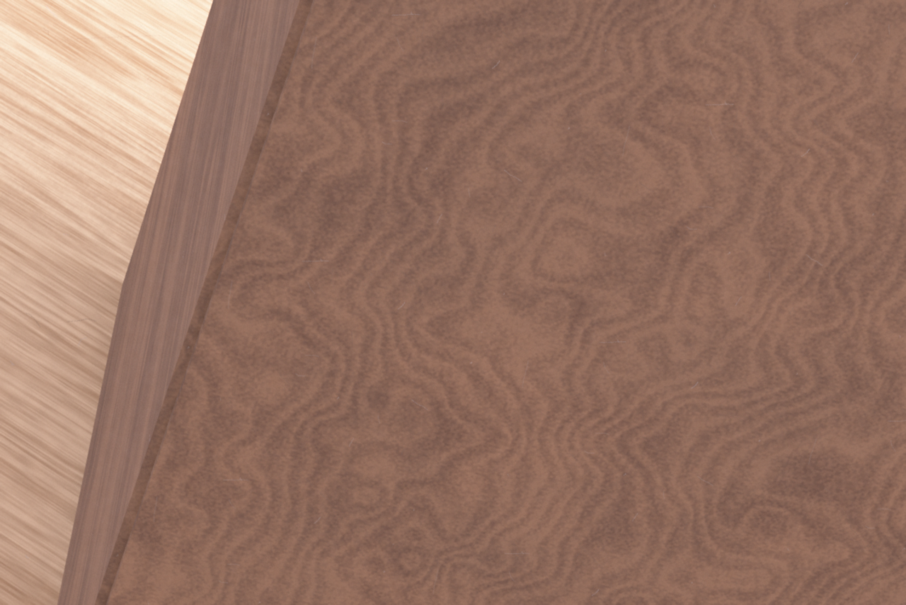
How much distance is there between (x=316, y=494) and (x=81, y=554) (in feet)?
0.656

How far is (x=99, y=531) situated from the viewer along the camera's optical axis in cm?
111.2

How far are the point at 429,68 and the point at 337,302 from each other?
89 millimetres

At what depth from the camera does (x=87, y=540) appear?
1161 mm

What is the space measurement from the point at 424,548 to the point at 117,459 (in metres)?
0.153

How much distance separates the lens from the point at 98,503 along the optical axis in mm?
1155

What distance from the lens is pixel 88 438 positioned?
1308 millimetres

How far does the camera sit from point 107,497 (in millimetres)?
1120

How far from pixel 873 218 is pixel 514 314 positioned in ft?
0.356

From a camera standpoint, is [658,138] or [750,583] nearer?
[658,138]

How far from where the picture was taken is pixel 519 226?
93.2cm

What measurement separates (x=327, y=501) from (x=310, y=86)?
0.156 meters

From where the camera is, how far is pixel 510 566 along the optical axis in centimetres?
101.7

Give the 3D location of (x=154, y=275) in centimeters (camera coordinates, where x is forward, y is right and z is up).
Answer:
(118.9, -10.9, 1.0)

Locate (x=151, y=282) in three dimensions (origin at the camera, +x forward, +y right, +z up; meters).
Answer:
(1.194, -0.110, 0.007)

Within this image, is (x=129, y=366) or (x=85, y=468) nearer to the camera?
(x=129, y=366)

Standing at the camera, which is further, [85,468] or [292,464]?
[85,468]

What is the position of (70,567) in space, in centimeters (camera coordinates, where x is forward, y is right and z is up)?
(121.7, -14.3, -9.8)

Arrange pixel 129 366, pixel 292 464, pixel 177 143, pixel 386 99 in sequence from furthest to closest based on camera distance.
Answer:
pixel 177 143 > pixel 129 366 > pixel 292 464 > pixel 386 99

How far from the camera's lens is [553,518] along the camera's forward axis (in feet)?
3.291

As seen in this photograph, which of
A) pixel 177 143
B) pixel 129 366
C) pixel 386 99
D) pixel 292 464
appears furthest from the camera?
pixel 177 143

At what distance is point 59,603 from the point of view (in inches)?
48.09

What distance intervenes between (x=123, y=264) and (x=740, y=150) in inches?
20.93
